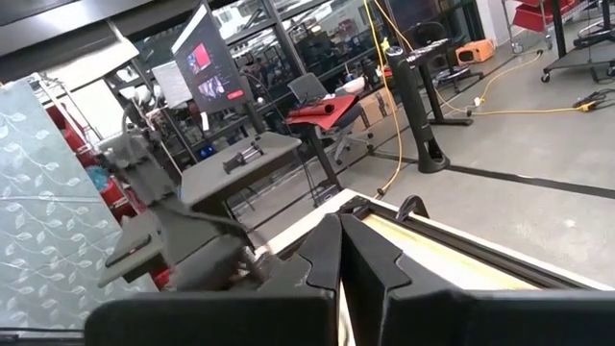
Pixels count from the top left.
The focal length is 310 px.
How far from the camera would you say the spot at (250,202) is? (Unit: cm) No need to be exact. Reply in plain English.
From where the picture was taken, the spot at (250,202) is about 361 cm away.
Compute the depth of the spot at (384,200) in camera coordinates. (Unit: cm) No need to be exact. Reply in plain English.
Measured from the camera, the spot at (384,200) is 242 cm away.
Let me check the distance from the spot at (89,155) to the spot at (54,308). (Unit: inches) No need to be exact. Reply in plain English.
The straight-line distance between the spot at (89,155) and the spot at (54,308) is 36 in.
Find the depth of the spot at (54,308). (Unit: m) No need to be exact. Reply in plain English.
The spot at (54,308) is at a depth of 1.83 m.
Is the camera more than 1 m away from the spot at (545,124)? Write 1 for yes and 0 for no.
1
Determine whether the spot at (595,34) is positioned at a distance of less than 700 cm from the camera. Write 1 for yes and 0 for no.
1
